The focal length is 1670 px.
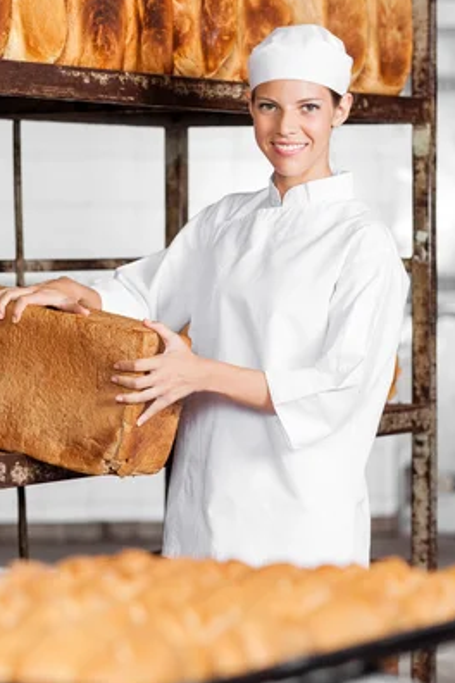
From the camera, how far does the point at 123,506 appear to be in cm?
698

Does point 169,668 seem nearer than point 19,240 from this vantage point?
Yes

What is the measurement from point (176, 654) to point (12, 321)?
1804mm

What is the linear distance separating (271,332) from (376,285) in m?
0.21

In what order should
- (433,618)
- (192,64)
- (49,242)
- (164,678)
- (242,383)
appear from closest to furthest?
(164,678)
(433,618)
(242,383)
(192,64)
(49,242)

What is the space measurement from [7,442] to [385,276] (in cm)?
74

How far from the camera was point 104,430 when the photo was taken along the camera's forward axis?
286 cm

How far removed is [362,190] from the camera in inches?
275

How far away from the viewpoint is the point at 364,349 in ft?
9.21

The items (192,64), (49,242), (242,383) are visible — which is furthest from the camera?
(49,242)

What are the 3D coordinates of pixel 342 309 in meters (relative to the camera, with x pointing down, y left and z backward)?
(-0.05, -0.19, -2.83)

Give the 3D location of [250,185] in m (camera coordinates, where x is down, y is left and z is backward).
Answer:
(-0.65, -0.10, -6.98)

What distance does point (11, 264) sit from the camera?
392 cm

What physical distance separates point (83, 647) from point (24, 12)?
1.99 meters

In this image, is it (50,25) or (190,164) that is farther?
(190,164)

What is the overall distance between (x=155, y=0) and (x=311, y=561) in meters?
1.23

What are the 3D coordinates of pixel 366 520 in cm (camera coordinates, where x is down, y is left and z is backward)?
(32, -25, -303)

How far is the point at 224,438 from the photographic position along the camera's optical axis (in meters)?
2.98

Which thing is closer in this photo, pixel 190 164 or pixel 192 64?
pixel 192 64

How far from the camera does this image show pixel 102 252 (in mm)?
6871

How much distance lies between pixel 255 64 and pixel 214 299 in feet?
1.40

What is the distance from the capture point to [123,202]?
692 centimetres

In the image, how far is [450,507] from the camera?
7.13m
